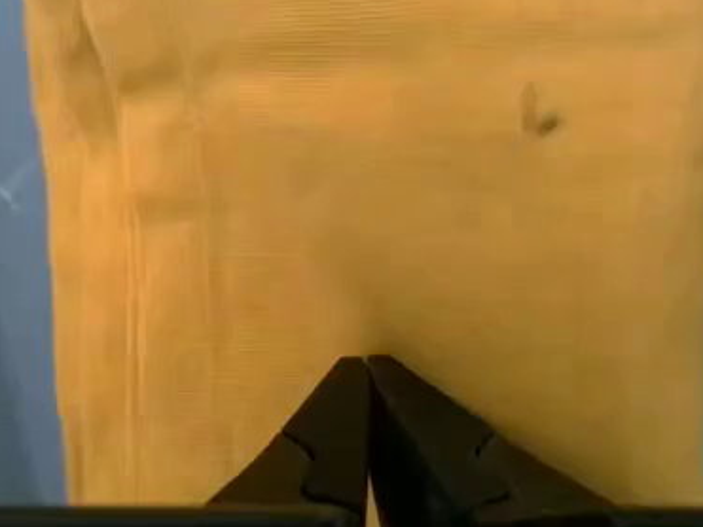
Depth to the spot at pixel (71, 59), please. 0.125 m
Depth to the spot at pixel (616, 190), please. 0.111 m
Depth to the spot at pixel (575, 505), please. 0.059 m
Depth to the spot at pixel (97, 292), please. 0.121 m
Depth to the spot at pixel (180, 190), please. 0.118 m
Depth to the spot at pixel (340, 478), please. 0.063 m
